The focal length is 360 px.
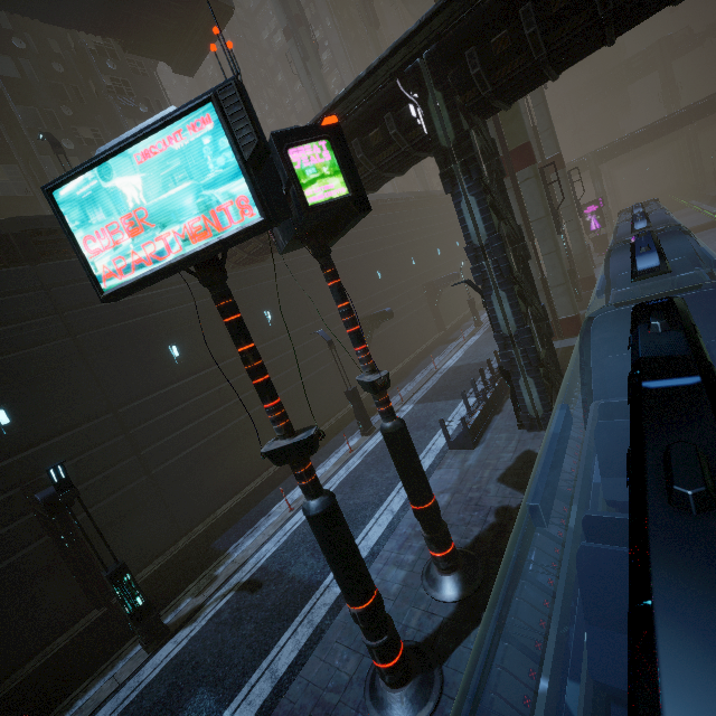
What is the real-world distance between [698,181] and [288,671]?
10075 cm

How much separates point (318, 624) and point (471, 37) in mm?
14657

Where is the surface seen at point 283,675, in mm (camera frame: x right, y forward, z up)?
(-1548, 7449, -6600)

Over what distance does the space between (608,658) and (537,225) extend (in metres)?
19.6

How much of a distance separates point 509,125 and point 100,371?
21.4 meters

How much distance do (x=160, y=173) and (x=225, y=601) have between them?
36.3ft

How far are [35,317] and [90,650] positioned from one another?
10955mm

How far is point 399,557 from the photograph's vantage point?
9273 millimetres

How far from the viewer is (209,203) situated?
4.24 m

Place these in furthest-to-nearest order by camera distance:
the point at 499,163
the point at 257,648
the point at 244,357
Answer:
the point at 499,163 → the point at 257,648 → the point at 244,357

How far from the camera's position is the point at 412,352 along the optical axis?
102 feet

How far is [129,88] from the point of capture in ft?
87.7

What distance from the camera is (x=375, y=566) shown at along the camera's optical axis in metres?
9.31

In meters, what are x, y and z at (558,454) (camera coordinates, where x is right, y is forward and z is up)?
(2.17, 3.87, -1.04)

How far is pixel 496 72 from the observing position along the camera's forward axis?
9.17 meters

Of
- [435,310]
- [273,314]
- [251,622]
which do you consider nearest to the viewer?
[251,622]

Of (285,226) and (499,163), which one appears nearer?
(285,226)

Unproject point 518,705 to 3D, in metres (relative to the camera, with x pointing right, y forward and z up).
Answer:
(2.26, 5.03, -4.88)

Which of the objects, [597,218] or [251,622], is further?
[597,218]

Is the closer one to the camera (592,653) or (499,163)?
(592,653)

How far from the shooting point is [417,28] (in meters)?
8.91

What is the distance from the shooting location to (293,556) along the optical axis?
1099 centimetres

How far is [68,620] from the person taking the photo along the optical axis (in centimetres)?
1208
